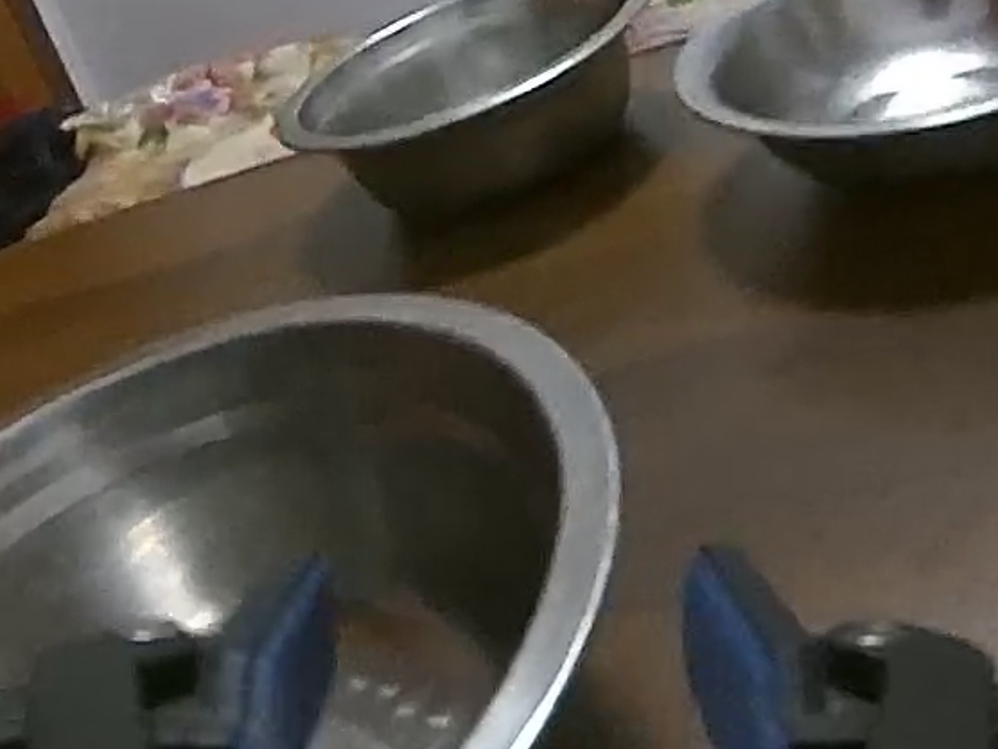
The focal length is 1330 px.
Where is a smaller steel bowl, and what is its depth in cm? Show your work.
Location: (514, 112)
Edges: (315, 152), (627, 48)
Apparent size = sqrt((627 - 315)**2 + (152 - 48)**2) = 329 px
Physical size ~ 9.8 cm
Distance = focal length * physical size / apparent size = 1330 * 9.8 / 329 = 39.6 cm
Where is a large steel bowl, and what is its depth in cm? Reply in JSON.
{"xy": [424, 444], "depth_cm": 21.7}
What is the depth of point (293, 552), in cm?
23.3
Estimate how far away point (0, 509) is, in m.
0.23
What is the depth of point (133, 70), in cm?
255.0
